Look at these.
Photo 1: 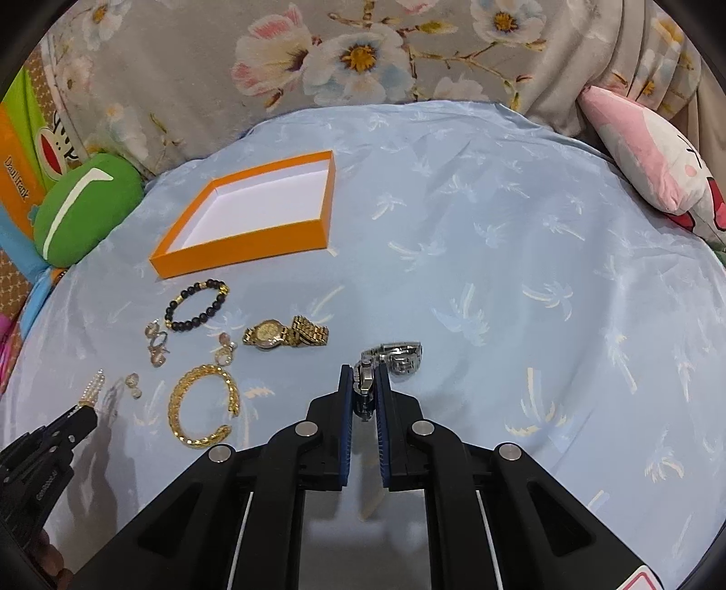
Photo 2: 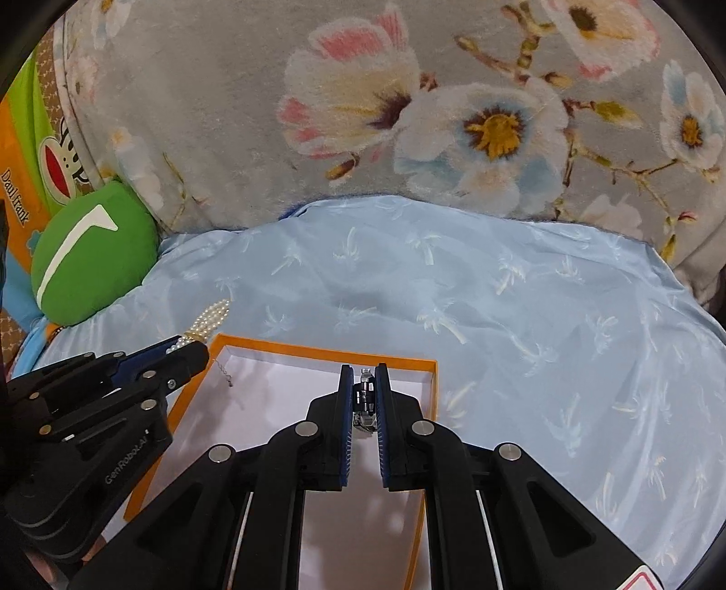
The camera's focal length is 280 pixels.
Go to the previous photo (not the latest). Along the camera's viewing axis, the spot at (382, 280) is 22.0 cm out.
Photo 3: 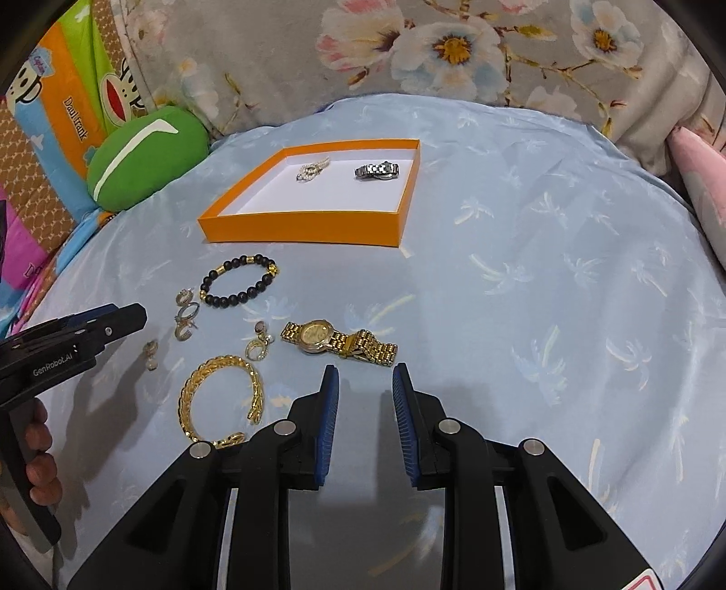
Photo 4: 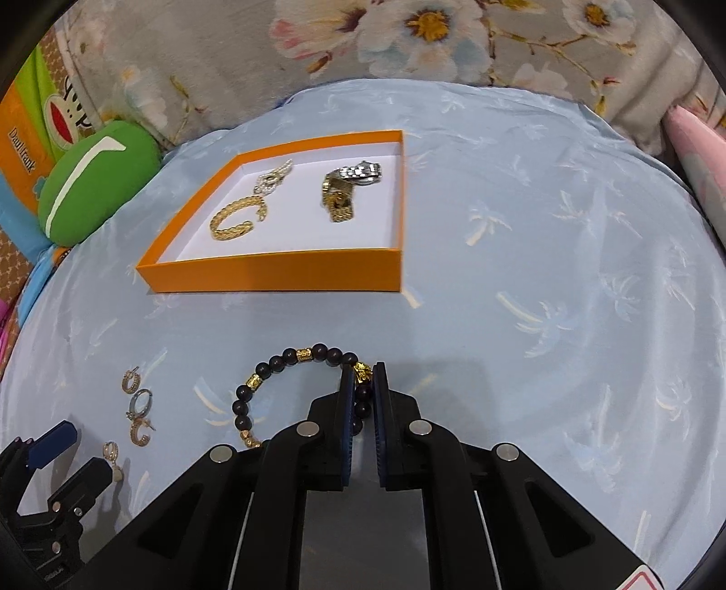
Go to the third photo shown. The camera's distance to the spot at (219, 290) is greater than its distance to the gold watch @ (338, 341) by 5.1 cm.
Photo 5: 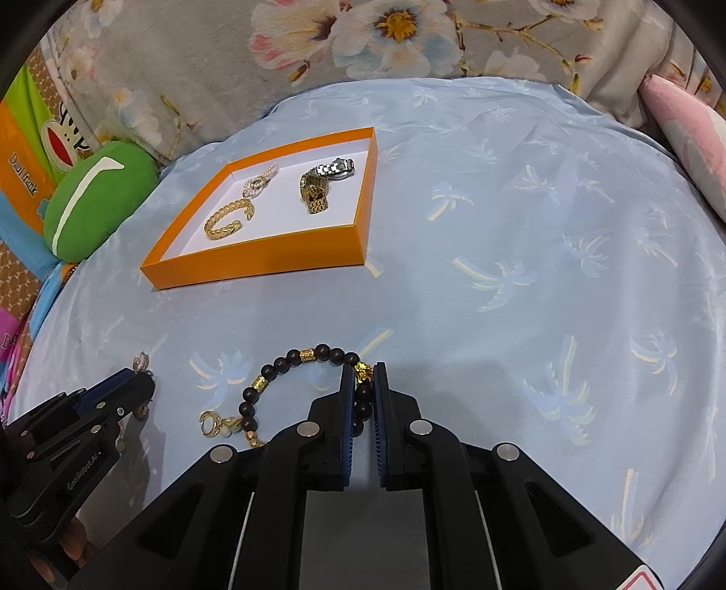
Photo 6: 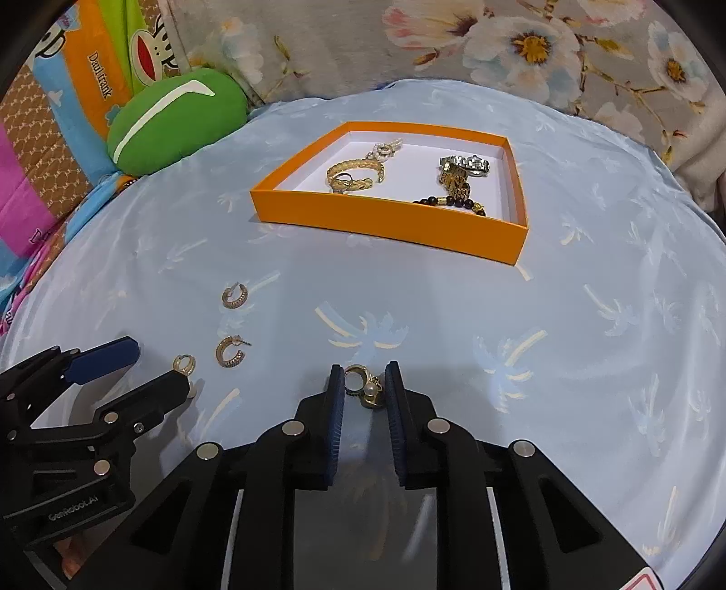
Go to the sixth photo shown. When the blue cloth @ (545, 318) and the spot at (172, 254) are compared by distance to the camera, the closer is the blue cloth @ (545, 318).
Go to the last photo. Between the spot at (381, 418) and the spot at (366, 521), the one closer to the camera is the spot at (366, 521).
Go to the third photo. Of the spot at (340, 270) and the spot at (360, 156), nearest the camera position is the spot at (340, 270).
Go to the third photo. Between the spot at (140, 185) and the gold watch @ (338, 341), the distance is 66.5 cm.
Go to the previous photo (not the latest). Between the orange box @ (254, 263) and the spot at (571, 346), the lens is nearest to the spot at (571, 346).
